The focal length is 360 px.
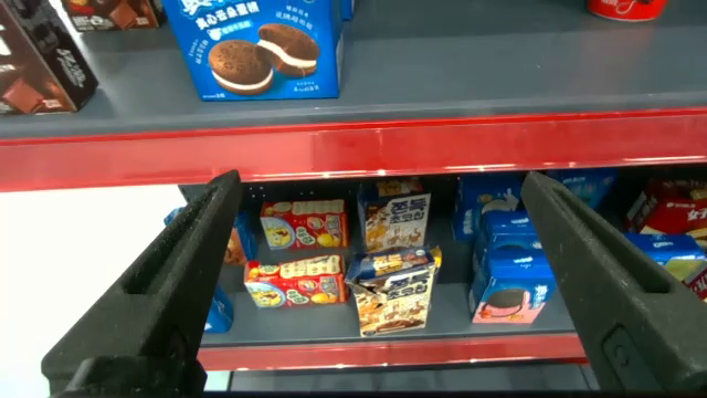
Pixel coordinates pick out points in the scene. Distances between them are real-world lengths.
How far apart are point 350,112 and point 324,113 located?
0.02 m

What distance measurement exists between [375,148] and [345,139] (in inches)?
0.86

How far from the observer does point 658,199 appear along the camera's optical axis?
0.60 m

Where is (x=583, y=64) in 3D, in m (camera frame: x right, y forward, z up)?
(0.187, 0.289, 0.112)

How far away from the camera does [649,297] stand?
78 mm

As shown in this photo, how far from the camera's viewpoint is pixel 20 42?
0.24 m

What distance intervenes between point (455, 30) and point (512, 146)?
0.492ft

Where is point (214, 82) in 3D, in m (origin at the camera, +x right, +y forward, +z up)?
(-0.097, 0.267, 0.090)

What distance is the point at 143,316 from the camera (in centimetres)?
7.4

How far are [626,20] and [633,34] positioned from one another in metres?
0.03

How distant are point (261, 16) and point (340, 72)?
0.219 feet

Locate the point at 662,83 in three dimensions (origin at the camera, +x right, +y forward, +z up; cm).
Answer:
(22.6, 26.2, 8.8)

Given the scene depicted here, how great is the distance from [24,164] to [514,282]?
1.722 feet

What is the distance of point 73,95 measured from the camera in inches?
10.93

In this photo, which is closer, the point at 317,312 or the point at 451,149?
the point at 451,149

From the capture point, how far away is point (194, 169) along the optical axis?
0.27 m

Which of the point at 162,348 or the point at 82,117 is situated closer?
the point at 162,348

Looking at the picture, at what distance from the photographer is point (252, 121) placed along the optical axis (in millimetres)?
263

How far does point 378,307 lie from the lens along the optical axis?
508mm

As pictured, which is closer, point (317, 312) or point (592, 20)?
point (592, 20)

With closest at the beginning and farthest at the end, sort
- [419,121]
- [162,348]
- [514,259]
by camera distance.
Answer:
[162,348] → [419,121] → [514,259]

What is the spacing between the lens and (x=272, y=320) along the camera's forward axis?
0.59 m

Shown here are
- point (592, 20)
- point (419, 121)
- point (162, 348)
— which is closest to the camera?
point (162, 348)
